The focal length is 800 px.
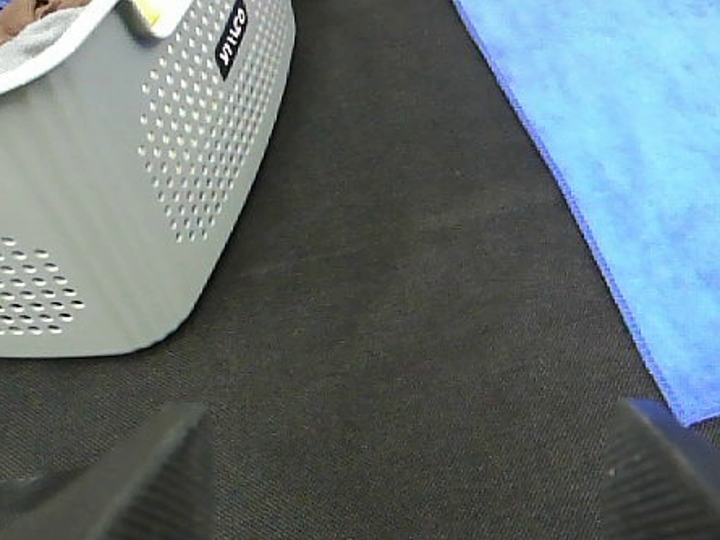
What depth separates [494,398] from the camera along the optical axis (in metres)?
0.405

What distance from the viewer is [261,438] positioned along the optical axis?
0.410 m

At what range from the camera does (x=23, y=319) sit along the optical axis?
41.8cm

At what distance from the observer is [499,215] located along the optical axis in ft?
1.587

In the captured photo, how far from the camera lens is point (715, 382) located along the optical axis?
395 millimetres

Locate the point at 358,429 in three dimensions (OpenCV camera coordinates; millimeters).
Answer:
(-1, 80, 406)

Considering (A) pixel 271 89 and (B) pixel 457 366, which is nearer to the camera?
(B) pixel 457 366

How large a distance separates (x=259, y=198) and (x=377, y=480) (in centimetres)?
21.3

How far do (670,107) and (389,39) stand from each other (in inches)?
8.58

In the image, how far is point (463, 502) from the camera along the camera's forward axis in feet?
1.226

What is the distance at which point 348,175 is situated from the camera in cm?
52.4

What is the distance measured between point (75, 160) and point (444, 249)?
217 millimetres

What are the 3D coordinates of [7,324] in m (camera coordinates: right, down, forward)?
(-0.180, 0.027, 0.425)

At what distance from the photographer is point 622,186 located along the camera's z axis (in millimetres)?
484

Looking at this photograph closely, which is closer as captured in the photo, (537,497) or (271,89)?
(537,497)

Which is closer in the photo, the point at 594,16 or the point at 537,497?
the point at 537,497

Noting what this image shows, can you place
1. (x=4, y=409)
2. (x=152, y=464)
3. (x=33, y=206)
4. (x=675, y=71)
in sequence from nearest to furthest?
1. (x=152, y=464)
2. (x=33, y=206)
3. (x=4, y=409)
4. (x=675, y=71)

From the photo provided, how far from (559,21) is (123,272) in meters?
0.384

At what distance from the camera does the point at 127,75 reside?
351mm

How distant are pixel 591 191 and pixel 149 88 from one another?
266 millimetres

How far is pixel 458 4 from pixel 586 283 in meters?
0.293

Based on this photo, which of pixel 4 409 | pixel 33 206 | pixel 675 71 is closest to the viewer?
pixel 33 206

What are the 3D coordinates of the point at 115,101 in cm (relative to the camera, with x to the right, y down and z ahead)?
(-10.4, -7.2, 34.7)
